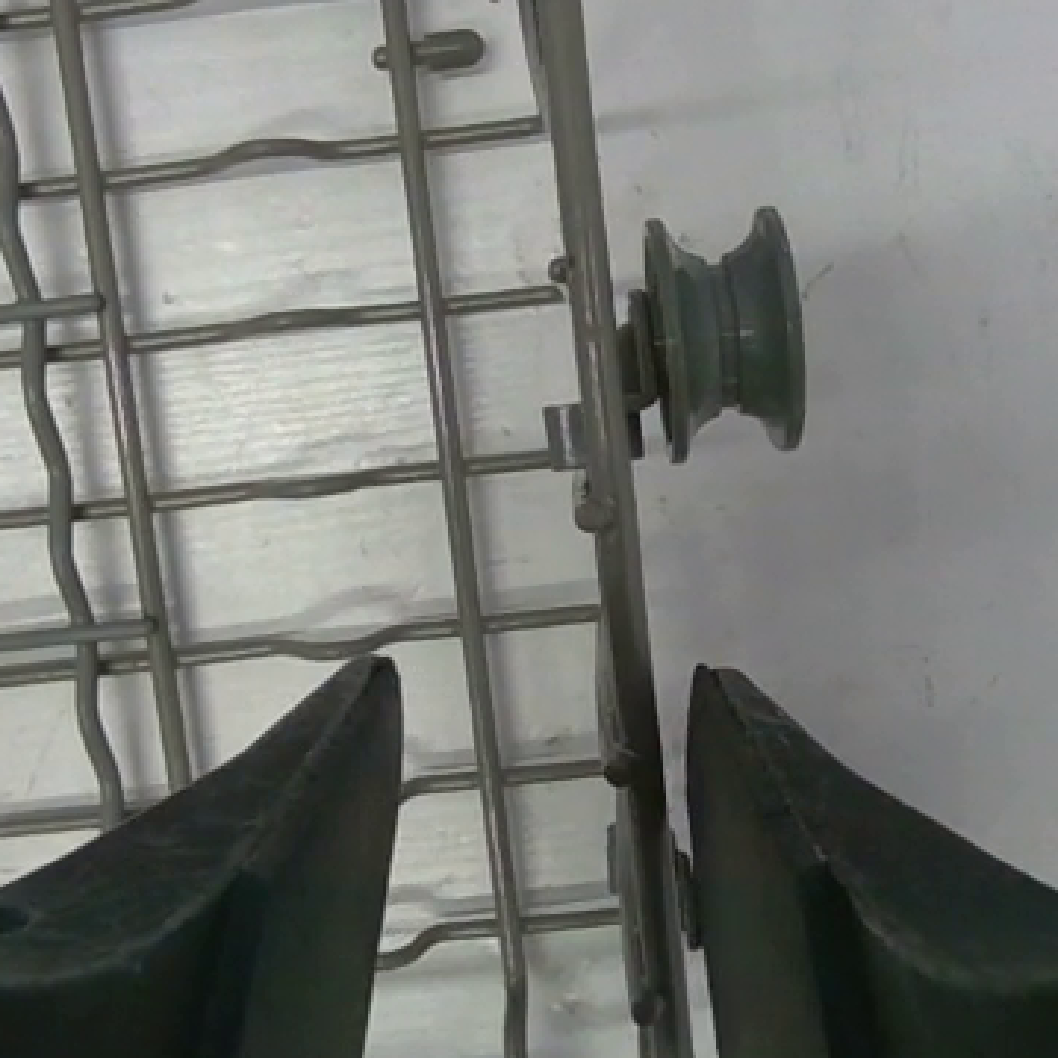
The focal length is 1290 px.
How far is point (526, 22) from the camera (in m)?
0.222
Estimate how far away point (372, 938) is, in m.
0.128
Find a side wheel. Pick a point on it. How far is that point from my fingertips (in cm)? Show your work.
Where the fingertips would meet: pixel (538, 685), depth ≈ 14.9 cm
Side wheel: pixel (717, 340), depth ≈ 14.5 cm
Forward = object depth − fingertip depth = 14.5 − 14.9 = -0.4 cm
Right of the fingertips ≈ 2.0 cm
Down from the fingertips ≈ -3.9 cm
Straight-line distance = √(forward² + right² + down²) = √((-0.4)² + 2.0² + (-3.9)²) = 4.4 cm
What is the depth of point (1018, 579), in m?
0.239
